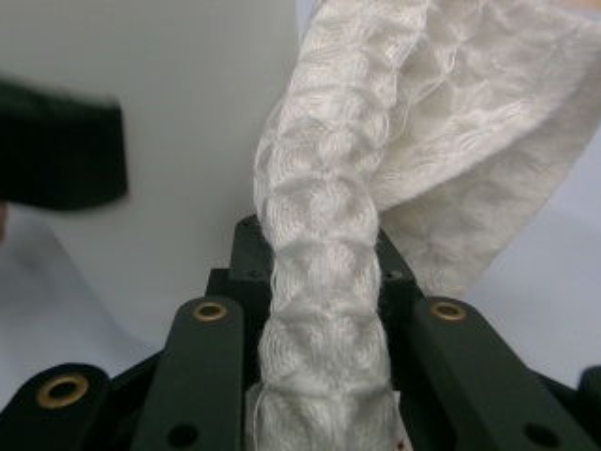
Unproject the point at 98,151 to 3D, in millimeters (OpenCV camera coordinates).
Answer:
(-55, -20, 107)

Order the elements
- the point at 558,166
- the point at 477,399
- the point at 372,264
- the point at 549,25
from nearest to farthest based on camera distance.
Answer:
the point at 477,399 < the point at 372,264 < the point at 549,25 < the point at 558,166

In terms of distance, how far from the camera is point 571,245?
7.32 inches

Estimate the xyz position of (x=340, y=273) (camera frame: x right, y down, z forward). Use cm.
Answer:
(0.7, 0.8, 7.3)

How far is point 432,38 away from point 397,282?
0.061 metres

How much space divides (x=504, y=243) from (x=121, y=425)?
0.409 ft

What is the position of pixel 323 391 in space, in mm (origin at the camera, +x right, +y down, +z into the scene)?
(4, 26, 64)

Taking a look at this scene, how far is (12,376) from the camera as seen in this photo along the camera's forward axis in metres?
0.160

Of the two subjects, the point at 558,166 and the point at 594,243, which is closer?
the point at 558,166

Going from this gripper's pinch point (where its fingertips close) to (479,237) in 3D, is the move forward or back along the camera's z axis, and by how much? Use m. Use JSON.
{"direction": "forward", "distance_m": 0.025}

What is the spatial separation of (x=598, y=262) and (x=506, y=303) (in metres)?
0.046

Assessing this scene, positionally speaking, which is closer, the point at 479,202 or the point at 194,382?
the point at 194,382

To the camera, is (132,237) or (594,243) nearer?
(132,237)

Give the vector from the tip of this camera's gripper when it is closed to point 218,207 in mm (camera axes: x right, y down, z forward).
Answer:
(-24, -11, 1)

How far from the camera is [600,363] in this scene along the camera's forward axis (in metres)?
0.152

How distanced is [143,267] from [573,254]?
0.581ft

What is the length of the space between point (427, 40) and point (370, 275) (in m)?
0.061

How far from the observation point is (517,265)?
181mm

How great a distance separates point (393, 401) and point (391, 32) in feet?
0.253

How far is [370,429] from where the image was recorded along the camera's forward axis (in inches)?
2.59

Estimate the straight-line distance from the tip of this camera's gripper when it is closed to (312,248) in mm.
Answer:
38

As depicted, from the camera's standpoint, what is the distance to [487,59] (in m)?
0.108

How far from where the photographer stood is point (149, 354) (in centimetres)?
16.5

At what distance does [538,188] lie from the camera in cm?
13.1

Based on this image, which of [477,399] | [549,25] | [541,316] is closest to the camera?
[477,399]

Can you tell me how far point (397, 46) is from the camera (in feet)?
0.306

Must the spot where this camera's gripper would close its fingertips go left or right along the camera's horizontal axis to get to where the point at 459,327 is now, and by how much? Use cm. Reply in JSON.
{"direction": "right", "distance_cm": 2.6}
